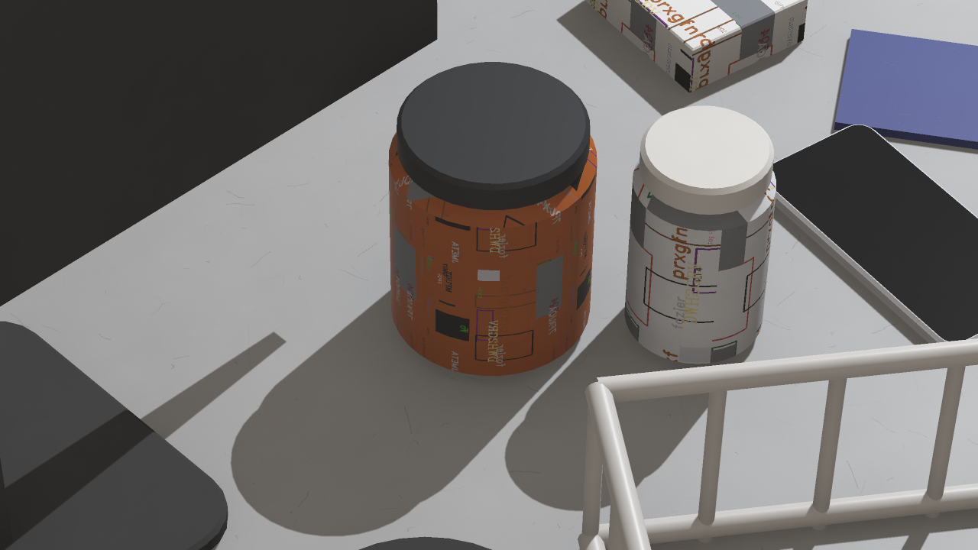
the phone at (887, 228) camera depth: 137 centimetres
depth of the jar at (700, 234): 126 centimetres
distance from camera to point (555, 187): 124 centimetres
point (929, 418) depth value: 130 centimetres
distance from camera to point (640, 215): 127 centimetres
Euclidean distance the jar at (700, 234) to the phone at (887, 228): 15 centimetres
